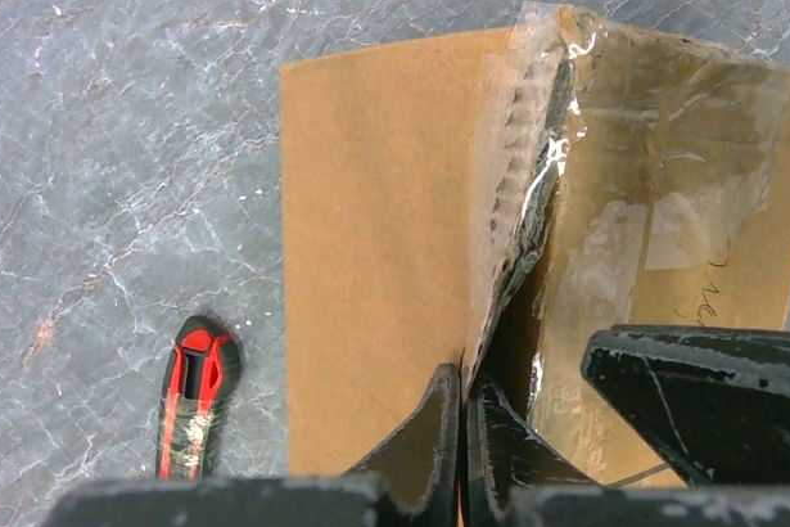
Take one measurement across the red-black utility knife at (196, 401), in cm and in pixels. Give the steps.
True size ≈ 3.5 cm
Endpoints: (163, 392), (221, 409)
Size in the image = √((221 − 163)² + (409 − 392)²) = 60 px
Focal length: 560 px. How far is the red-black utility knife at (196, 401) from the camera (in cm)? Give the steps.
Distance = focal length × true size ÷ size in the image = 560 × 3.5 ÷ 60 = 32.7 cm
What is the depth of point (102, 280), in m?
0.337
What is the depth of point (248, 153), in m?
0.318
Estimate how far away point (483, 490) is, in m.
0.072
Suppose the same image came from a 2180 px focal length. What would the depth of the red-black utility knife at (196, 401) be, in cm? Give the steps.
Distance = focal length × true size ÷ size in the image = 2180 × 3.5 ÷ 60 = 127.2 cm
